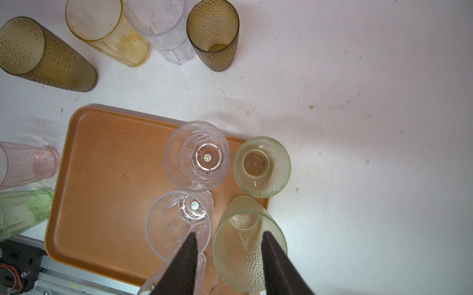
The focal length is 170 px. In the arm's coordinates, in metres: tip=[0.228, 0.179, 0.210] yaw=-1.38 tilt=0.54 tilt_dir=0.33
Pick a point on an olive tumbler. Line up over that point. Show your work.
Olive tumbler: pixel (37, 56)
Where the gripper would land: (235, 186)
Error right in the image ≈ -0.269 m
Error up in the image ≈ 0.178 m
Image right, in the arm's axes = (cos(yaw), sin(yaw)) = (cos(-1.38), sin(-1.38)) = (0.190, -0.982)
Image up, in the arm's axes = (-sin(yaw), cos(yaw)) = (0.982, 0.190)
Move = error right · image right + error up · image up = -0.269 · (0.190, -0.982) + 0.178 · (0.982, 0.190) = (0.124, 0.298) m
Target = tip + move = (0.228, 0.179) + (0.124, 0.298) = (0.352, 0.477) m
Length of the move = √(0.124² + 0.298²) = 0.323 m
Lined up before moving (within 0.02 m)? 0.323 ≥ 0.02, so no
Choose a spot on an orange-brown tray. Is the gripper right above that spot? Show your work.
Orange-brown tray: pixel (114, 178)
Where the gripper would land: (235, 186)
Error right in the image ≈ -0.222 m
Error up in the image ≈ 0.011 m
Image right, in the arm's axes = (cos(yaw), sin(yaw)) = (cos(-1.38), sin(-1.38)) = (0.190, -0.982)
Image up, in the arm's axes = (-sin(yaw), cos(yaw)) = (0.982, 0.190)
Move = error right · image right + error up · image up = -0.222 · (0.190, -0.982) + 0.011 · (0.982, 0.190) = (-0.031, 0.220) m
Target = tip + move = (0.228, 0.179) + (-0.031, 0.220) = (0.197, 0.399) m
Length of the move = √((-0.031)² + 0.220²) = 0.222 m
Lined up (within 0.02 m)? 0.222 ≥ 0.02, so no
